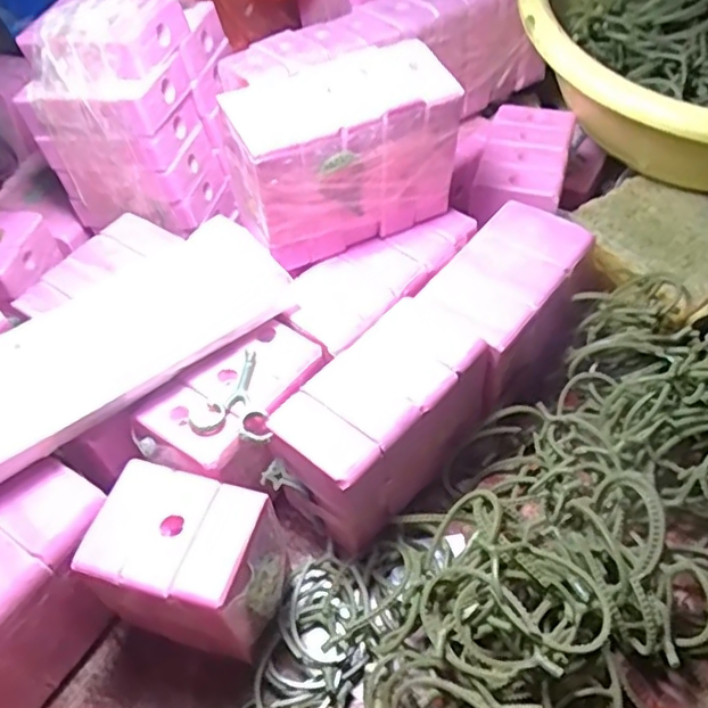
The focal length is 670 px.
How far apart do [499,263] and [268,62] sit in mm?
153

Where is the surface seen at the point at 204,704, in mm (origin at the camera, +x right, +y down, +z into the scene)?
(-61, 143, 274)

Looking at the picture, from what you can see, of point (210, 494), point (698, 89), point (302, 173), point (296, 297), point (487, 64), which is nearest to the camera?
point (210, 494)

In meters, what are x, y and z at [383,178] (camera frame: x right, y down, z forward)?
(0.012, -0.076, 0.289)

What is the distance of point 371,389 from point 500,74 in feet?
0.811

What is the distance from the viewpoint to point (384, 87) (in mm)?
284

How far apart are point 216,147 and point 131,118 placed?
0.228ft

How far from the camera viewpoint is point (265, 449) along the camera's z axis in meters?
0.268

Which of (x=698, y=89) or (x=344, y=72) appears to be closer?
(x=344, y=72)

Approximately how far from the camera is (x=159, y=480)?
0.812ft

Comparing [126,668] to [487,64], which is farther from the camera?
[487,64]

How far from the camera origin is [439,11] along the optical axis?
1.182ft

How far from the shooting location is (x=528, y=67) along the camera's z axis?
0.420 m

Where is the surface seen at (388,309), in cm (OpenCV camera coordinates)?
(1.5, -2.0, 29.5)

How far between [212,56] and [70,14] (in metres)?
0.070

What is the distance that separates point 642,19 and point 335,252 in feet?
0.690

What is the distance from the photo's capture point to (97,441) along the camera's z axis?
0.263m

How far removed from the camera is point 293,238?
0.293 meters

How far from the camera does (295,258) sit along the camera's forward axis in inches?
11.99

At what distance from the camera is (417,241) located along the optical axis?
12.52 inches

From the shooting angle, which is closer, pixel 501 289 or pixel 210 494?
pixel 210 494

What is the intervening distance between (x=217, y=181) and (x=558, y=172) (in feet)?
0.596

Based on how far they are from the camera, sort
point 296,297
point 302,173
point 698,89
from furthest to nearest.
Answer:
point 698,89, point 296,297, point 302,173
